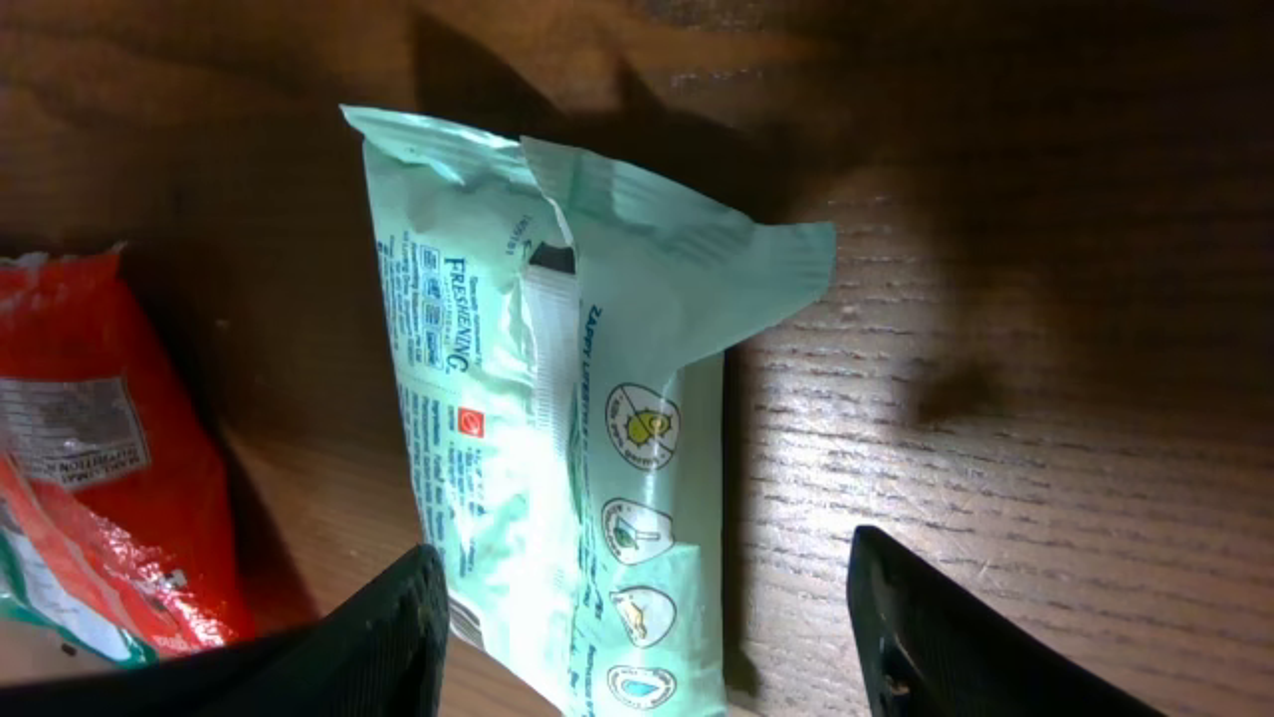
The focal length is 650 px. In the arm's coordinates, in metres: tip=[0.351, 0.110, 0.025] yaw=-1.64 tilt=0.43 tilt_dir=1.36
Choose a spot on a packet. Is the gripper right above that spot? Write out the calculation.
Packet: at (560, 365)
Where the gripper would land: (644, 570)
Error right in the picture ~ -0.016 m
Error up in the picture ~ 0.030 m
Picture right, in the arm's axes = (cos(yaw), sin(yaw)) = (cos(-1.64), sin(-1.64)) = (-0.069, -0.998)
Picture up, in the arm's axes = (-sin(yaw), cos(yaw)) = (0.998, -0.069)
Move = error right * picture right + error up * picture up = -0.016 * (-0.069, -0.998) + 0.030 * (0.998, -0.069) = (0.031, 0.014) m
New position = tip + move = (0.351, 0.110) + (0.031, 0.014) = (0.382, 0.124) m
Length of the move = sqrt(0.031**2 + 0.014**2) = 0.034 m
Lined up (within 0.02 m)? 0.034 >= 0.02, so no
